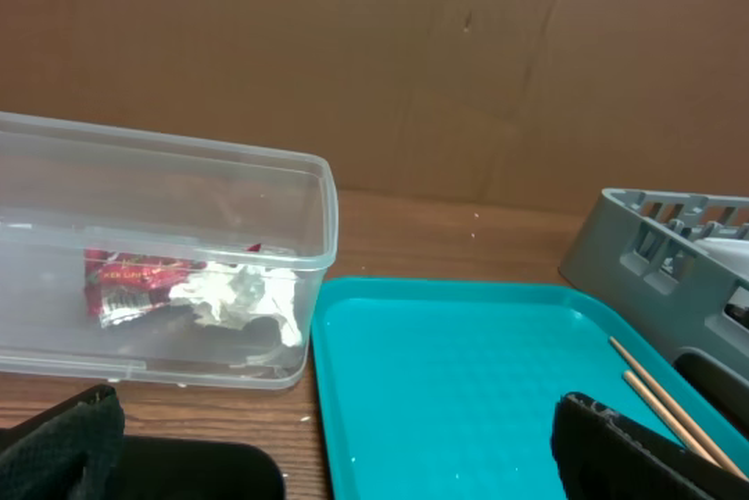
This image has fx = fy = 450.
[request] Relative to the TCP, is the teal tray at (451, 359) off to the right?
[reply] yes
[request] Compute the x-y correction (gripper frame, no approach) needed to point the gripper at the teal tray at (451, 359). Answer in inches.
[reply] It's 3.5 inches right and 6.5 inches down.
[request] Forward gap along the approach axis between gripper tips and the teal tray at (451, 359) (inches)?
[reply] Close to 8.5 inches.
